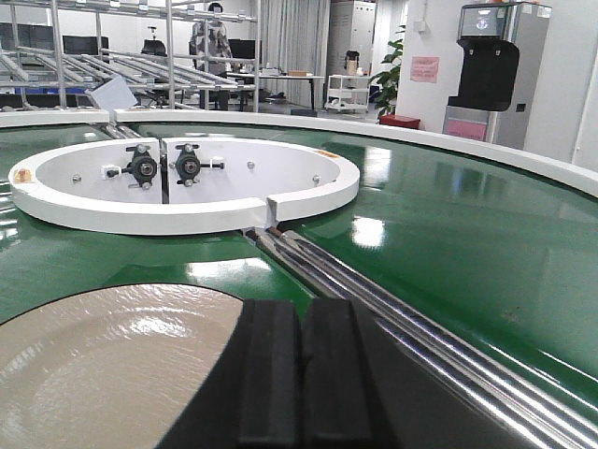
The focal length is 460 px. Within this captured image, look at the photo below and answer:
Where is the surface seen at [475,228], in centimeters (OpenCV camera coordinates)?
(28.0, 3.1, 73.5)

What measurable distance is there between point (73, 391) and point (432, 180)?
85.3cm

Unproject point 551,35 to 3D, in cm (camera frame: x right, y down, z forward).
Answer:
(150.4, -103.4, 276.5)

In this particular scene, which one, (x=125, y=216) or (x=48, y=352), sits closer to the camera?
(x=48, y=352)

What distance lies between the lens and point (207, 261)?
57.2 centimetres

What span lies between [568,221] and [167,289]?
693 mm

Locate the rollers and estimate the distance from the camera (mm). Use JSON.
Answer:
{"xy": [403, 319], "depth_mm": 470}

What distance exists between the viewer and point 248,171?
3.740ft

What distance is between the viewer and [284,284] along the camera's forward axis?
52.6 cm

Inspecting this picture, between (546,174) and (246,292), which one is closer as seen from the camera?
(246,292)

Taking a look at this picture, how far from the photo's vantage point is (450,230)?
72.1 cm

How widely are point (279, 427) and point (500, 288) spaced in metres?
0.532

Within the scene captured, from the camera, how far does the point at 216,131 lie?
1476 millimetres

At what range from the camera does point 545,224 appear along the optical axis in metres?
0.771

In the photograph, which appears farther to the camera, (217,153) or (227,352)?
(217,153)

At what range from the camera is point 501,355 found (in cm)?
41.8

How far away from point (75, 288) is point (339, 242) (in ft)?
1.108

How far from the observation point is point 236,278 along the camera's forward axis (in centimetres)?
53.3
